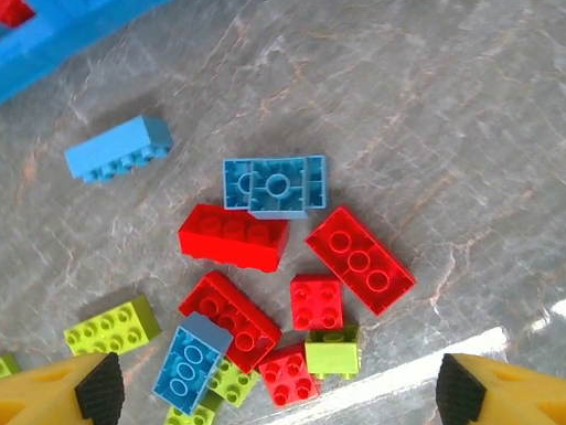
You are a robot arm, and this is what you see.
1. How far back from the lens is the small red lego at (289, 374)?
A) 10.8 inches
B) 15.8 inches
A
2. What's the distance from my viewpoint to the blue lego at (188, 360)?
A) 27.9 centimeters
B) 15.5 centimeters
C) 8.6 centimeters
A
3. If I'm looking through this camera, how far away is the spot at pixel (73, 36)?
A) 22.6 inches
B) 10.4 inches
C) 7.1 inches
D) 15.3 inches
B
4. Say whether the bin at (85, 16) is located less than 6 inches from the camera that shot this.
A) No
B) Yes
A
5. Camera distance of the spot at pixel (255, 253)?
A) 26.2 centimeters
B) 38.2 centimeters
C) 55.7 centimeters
A
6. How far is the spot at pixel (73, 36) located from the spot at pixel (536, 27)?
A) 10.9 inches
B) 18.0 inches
A
